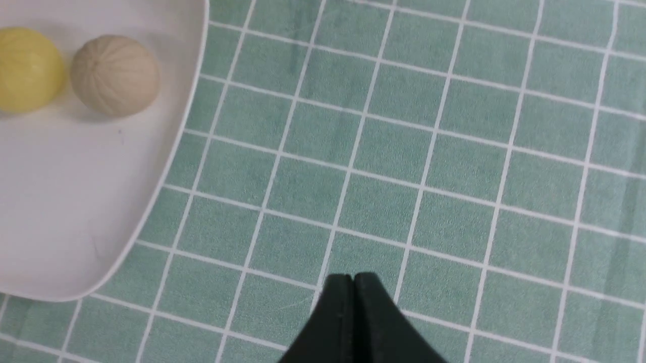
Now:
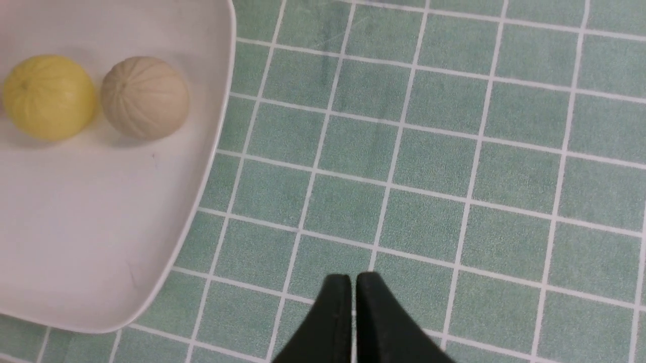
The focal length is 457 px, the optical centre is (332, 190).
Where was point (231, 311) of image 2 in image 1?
[193, 284]
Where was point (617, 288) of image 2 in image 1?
[549, 269]
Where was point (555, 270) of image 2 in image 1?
[496, 253]
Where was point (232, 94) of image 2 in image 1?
[202, 75]
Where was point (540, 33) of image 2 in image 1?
[495, 36]
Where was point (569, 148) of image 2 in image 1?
[515, 143]
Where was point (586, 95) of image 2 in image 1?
[533, 96]
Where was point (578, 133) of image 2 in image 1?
[524, 130]
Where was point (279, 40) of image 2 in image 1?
[250, 26]
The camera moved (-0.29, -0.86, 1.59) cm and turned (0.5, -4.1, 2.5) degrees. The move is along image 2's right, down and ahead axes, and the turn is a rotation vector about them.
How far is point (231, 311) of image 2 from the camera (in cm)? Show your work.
Match in image 1: (193, 284)
Lens distortion: small
With the camera's turn undone = (193, 284) rotated by (-0.5, 4.1, -2.5) degrees = (232, 292)
Disparity in y = 292 - 311 = -19 px
Pixels from centre = 292 - 190 = 102 px
Depth = (focal length · move down - pixels from centre · move ahead) / disparity = (457 · (-0.86) - 102 · 1.59) / (-19) = (-393.02 - 162.18) / (-19) = -555.2 / (-19) = 29.2 cm
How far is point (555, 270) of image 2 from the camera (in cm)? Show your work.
Match in image 1: (496, 253)
Lens distortion: small
With the camera's turn undone = (496, 253) rotated by (-0.5, 4.1, -2.5) degrees = (537, 251)
Disparity in y = 251 - 270 = -19 px
Pixels from centre = 251 - 190 = 61 px
Depth = (focal length · move down - pixels from centre · move ahead) / disparity = (457 · (-0.86) - 61 · 1.59) / (-19) = (-393.02 - 96.99) / (-19) = -490.01 / (-19) = 25.8 cm
